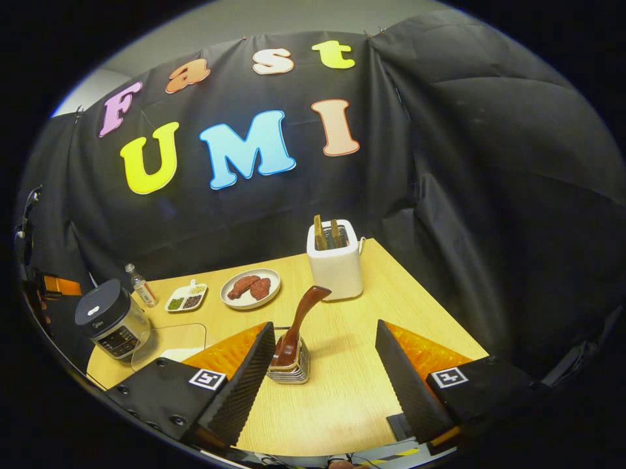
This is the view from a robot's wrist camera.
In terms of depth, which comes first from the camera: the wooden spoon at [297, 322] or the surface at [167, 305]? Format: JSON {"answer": "wooden spoon at [297, 322]"}
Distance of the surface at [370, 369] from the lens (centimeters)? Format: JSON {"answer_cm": 29}
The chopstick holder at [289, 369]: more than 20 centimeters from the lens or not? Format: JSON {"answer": true}
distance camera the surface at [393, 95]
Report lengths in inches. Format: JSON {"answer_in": 30}
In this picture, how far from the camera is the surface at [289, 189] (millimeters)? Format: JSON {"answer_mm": 836}
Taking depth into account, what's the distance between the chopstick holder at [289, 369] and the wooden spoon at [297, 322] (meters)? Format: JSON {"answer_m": 0.09}
